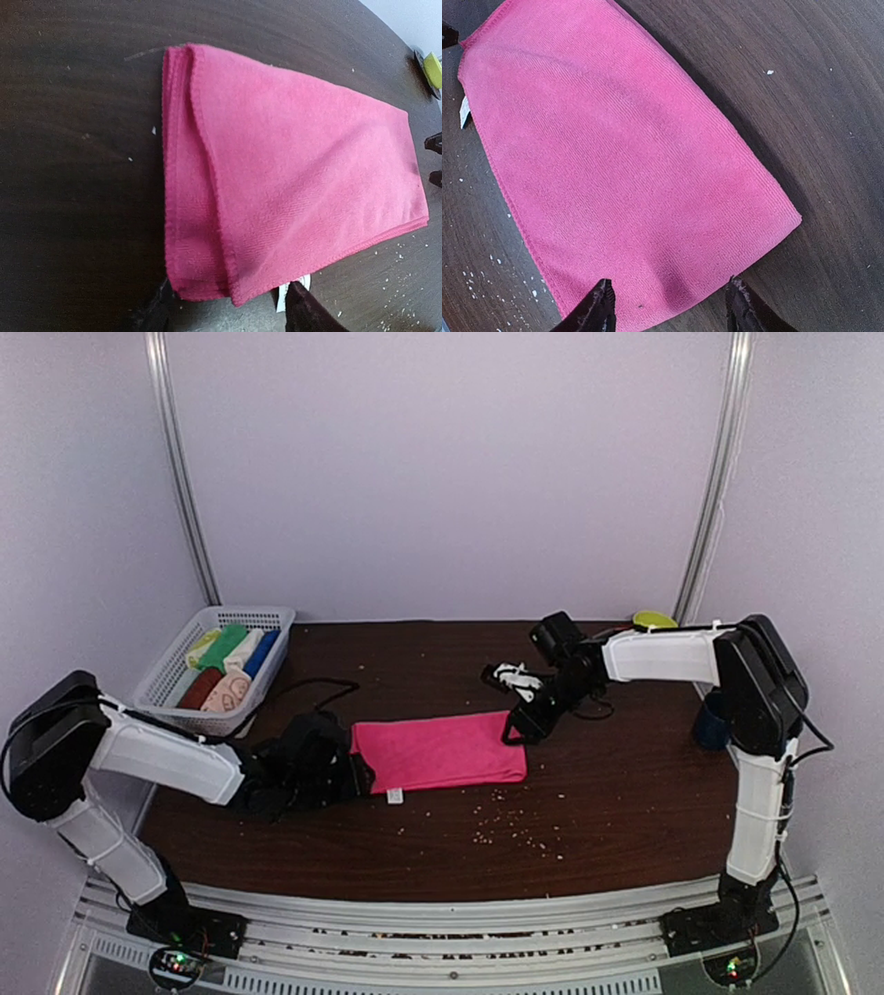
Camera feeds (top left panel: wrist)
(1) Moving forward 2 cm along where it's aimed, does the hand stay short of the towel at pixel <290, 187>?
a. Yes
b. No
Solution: a
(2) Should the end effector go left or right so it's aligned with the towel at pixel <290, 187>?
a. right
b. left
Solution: a
